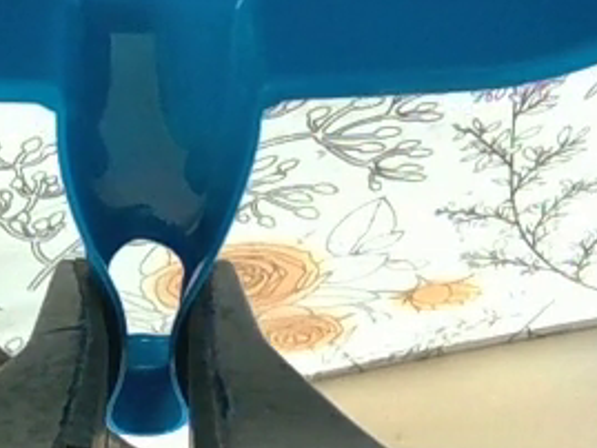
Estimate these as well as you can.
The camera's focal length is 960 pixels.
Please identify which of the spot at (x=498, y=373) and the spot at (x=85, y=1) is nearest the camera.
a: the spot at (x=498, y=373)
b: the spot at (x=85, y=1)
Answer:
b
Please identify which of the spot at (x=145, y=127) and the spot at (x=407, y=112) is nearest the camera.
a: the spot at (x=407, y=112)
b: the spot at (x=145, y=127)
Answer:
b
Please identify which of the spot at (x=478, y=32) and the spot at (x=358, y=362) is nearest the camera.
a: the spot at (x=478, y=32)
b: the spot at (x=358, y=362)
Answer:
a
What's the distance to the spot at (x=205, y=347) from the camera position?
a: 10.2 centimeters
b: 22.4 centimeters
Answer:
a
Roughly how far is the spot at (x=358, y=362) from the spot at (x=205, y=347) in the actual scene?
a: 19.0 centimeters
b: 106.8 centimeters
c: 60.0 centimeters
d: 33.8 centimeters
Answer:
a
